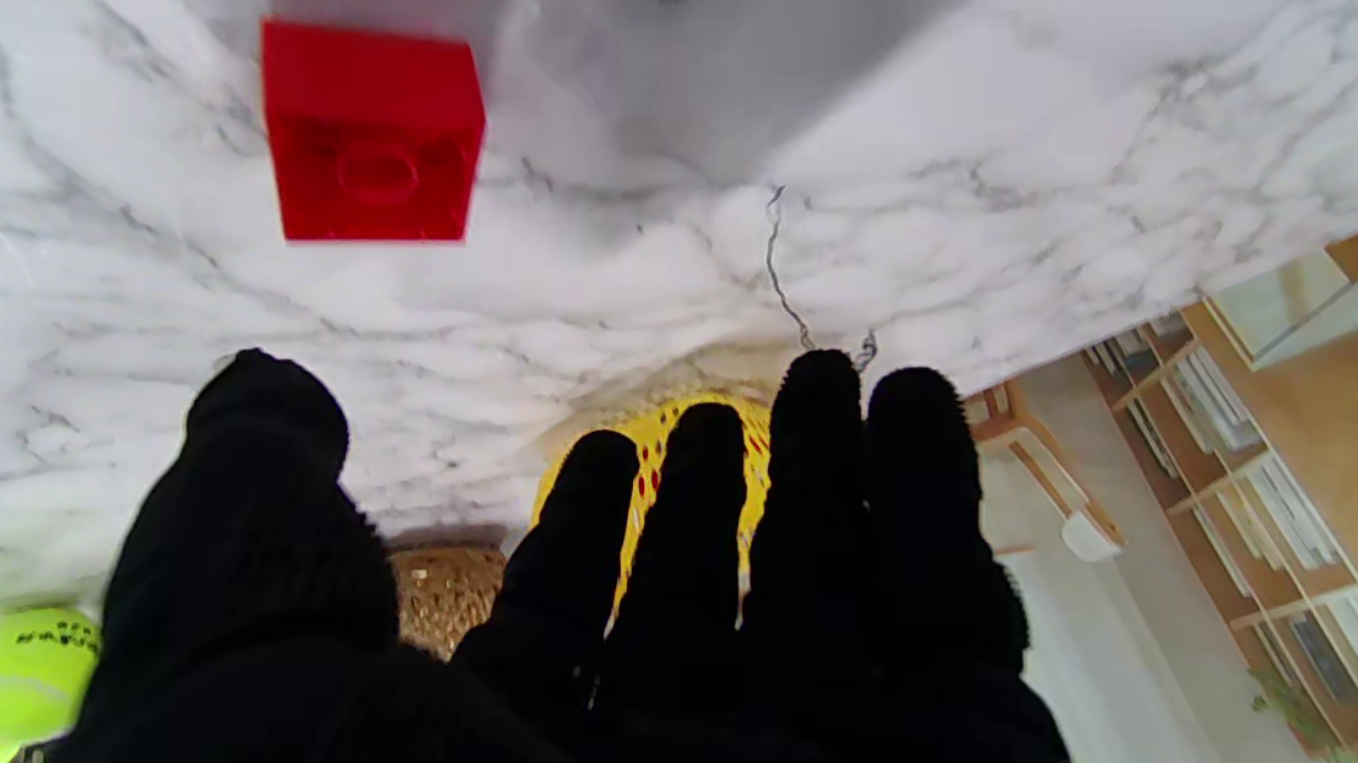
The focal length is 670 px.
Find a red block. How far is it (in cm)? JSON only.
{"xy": [373, 104], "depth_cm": 10.1}
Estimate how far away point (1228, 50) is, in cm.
18.0
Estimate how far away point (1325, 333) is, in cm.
64.2
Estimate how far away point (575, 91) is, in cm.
13.5
